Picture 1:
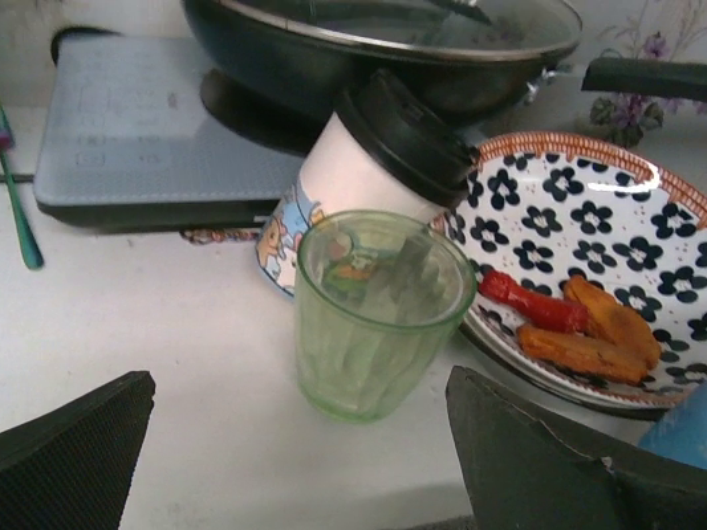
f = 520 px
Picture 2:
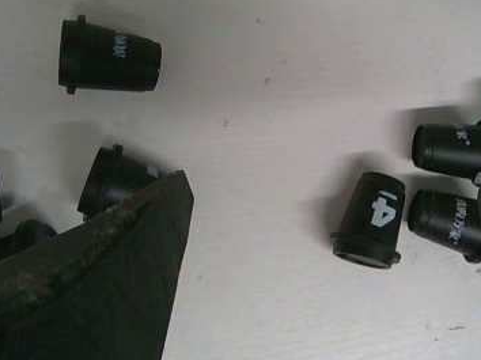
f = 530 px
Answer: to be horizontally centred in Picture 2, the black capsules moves right.
